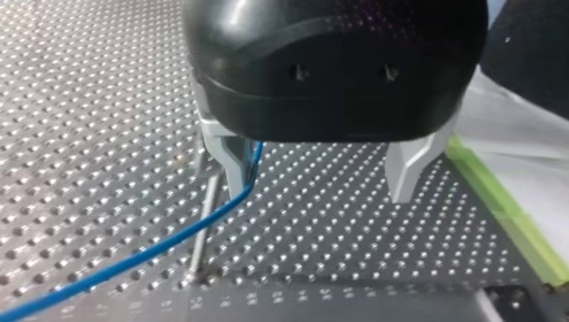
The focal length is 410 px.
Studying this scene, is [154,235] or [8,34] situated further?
[8,34]

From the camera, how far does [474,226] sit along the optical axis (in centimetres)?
43.5

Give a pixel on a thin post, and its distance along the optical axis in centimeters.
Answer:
(200, 246), 28.0 centimeters

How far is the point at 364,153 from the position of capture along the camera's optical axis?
48.3 centimetres

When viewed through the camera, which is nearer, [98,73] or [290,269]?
[290,269]

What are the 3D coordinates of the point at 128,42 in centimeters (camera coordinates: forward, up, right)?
(53.2, 17.1, -20.9)

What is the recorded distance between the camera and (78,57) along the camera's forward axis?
47.5cm

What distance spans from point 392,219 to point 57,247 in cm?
29.2

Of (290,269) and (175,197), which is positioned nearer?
(290,269)

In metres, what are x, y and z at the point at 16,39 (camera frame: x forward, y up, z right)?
(0.467, 0.154, -0.313)

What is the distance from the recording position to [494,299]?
35.6cm

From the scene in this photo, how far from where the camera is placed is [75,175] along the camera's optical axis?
34.2cm

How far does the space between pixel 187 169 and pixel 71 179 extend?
0.312ft

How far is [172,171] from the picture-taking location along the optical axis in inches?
14.78

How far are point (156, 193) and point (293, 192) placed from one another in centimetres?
12.7

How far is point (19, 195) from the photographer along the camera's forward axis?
1.026 ft

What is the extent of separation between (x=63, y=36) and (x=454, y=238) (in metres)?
0.506

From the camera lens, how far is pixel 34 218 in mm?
301
